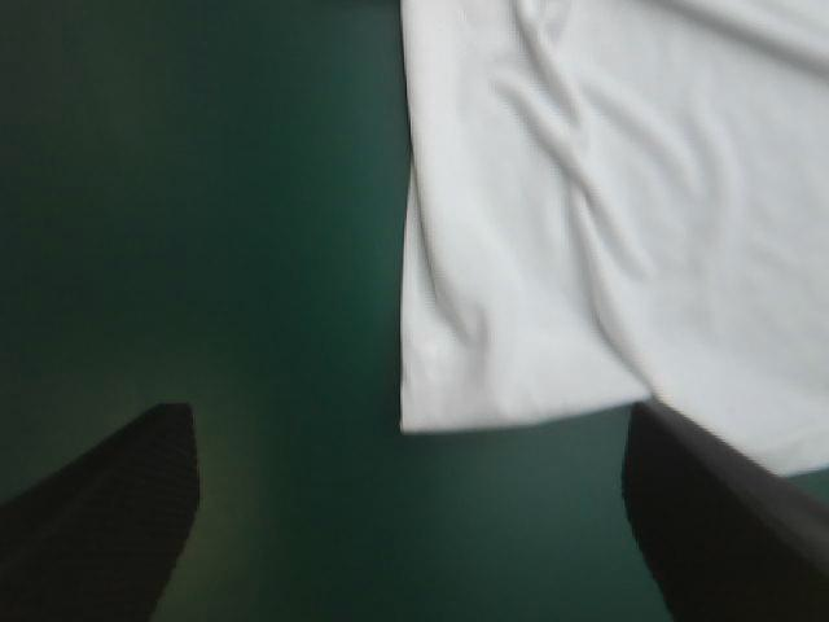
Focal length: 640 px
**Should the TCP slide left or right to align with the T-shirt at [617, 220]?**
right

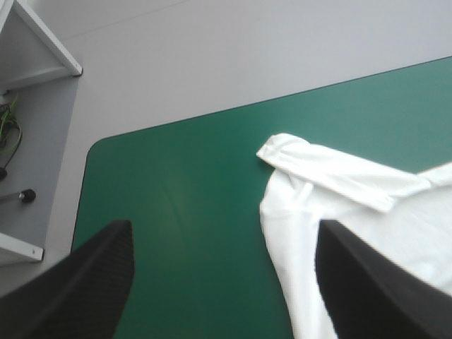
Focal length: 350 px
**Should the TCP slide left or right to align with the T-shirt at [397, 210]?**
right

